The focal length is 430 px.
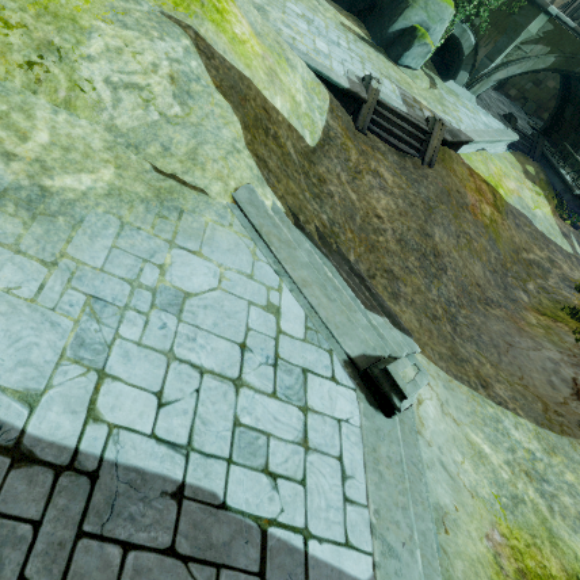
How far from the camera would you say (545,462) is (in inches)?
358

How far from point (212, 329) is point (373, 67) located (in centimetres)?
1619

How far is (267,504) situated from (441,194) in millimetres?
13406

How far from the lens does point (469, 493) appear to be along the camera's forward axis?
750 centimetres

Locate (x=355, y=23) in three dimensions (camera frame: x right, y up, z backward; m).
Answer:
(3.06, 12.91, -20.71)

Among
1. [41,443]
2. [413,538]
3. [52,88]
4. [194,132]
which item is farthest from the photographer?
[194,132]

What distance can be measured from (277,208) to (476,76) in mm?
20806

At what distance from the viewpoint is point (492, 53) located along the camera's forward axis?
22635mm

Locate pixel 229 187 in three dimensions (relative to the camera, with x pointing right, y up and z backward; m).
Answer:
(-1.06, 1.76, -7.22)

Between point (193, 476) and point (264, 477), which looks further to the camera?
point (264, 477)

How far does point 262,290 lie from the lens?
635 cm

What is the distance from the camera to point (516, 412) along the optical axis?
9.95m

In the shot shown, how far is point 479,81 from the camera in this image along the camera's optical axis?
2378 centimetres

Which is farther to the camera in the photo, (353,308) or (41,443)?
(353,308)

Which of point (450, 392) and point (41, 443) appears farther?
point (450, 392)

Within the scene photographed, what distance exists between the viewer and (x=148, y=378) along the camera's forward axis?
455 cm

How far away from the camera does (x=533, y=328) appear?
13.8 m

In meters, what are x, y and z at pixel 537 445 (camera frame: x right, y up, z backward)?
(4.68, -2.96, -9.38)

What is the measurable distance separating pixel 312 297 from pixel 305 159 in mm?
5462

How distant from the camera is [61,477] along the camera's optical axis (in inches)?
141

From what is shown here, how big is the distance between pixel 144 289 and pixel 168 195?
187cm

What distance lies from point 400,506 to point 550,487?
4561mm

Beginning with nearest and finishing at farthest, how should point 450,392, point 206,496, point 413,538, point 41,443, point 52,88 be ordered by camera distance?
point 41,443, point 206,496, point 413,538, point 52,88, point 450,392
